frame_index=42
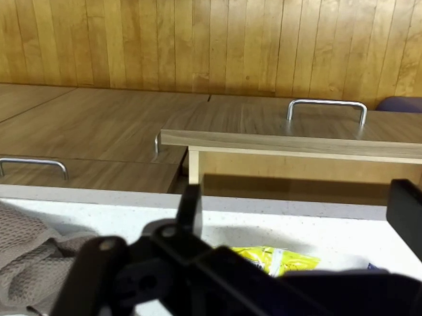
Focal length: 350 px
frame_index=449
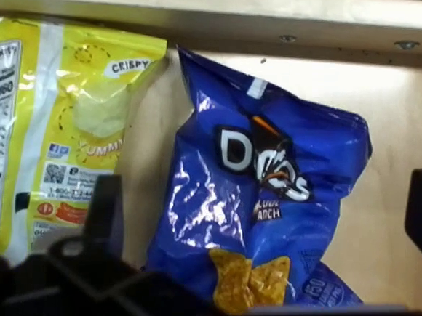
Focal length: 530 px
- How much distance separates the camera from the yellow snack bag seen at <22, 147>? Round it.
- Approx. 25 centimetres
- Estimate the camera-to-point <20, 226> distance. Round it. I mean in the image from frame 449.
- Approx. 26 centimetres
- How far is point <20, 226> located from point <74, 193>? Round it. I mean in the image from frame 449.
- Approx. 3 centimetres
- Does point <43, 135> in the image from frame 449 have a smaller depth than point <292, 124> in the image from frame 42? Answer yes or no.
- Yes
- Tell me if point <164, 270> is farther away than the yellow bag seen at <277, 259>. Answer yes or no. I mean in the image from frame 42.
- No
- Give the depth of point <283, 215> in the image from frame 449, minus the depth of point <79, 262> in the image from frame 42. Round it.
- 16 centimetres
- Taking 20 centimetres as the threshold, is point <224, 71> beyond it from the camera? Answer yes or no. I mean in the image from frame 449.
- Yes
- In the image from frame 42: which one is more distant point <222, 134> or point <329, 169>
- Point <329, 169>
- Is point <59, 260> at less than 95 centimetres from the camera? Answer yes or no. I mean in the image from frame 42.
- Yes
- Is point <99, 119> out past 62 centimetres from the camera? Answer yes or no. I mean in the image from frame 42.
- Yes
